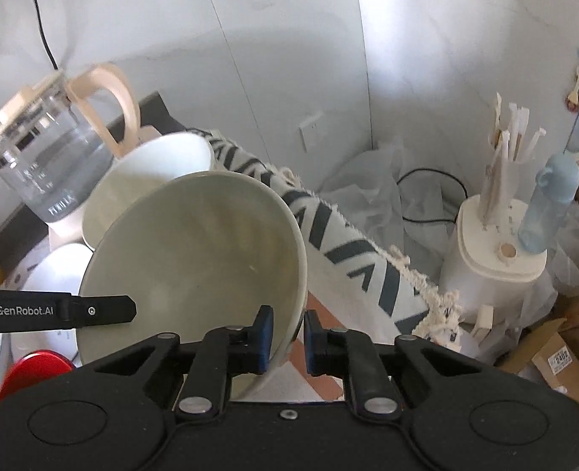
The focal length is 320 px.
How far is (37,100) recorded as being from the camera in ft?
0.79

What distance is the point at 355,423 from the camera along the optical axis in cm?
5.1

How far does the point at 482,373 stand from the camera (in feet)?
0.20

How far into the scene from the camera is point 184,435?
0.152 ft

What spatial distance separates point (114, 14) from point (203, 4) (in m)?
0.17

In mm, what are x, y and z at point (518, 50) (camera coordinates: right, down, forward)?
(467, -379, 430)

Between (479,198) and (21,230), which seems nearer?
(21,230)

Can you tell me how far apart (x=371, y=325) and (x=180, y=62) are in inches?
21.79

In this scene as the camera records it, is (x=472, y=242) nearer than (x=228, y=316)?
No

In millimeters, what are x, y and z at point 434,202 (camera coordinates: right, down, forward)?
(444, -102, 888)

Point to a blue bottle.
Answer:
(551,209)

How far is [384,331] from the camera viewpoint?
0.23m

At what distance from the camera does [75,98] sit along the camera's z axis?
11.44 inches

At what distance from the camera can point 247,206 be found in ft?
0.59

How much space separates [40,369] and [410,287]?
13.22 inches

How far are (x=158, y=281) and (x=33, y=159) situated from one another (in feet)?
0.81

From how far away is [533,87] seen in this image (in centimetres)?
45.7

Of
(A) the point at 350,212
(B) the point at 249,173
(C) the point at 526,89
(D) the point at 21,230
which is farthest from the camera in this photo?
(A) the point at 350,212

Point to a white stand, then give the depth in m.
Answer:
[496,256], 0.509 m
